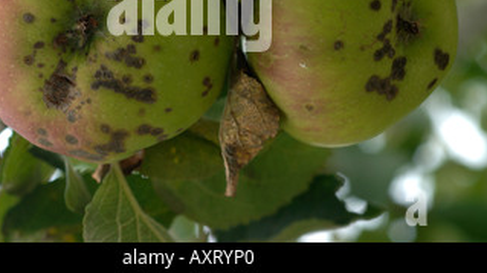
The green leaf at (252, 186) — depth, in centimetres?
41.3 cm.
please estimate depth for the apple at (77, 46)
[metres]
0.322 m.
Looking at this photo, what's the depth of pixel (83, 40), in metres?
0.320 m.
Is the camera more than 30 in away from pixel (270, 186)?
No.
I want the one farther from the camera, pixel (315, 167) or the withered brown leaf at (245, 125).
Pixel (315, 167).
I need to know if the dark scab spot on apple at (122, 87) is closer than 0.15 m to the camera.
No.
